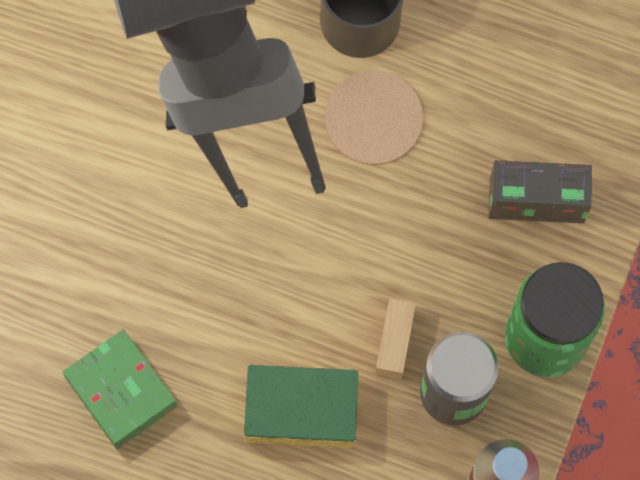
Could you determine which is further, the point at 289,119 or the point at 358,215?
the point at 358,215

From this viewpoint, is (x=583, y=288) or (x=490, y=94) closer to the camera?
(x=583, y=288)

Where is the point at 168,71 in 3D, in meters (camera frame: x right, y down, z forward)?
(-0.118, -0.131, 1.788)

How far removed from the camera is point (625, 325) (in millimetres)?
2967

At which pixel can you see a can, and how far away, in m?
(458, 378), 2.106 m

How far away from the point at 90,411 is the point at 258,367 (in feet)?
0.543

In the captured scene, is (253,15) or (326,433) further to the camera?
(253,15)

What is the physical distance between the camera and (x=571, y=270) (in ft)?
6.933

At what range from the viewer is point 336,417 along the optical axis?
7.153ft

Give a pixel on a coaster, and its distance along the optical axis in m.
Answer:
[373, 117], 2.298 m

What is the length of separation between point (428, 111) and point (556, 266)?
10.53 inches

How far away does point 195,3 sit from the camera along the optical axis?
1.657 metres

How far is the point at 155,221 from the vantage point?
2.270 meters

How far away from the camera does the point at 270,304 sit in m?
2.249

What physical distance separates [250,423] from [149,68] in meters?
0.387

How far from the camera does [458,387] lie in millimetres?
2104

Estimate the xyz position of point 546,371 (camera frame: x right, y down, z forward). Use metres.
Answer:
(0.217, 0.126, 2.202)

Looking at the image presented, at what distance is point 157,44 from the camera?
7.614ft

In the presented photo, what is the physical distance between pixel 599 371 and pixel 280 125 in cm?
81.4
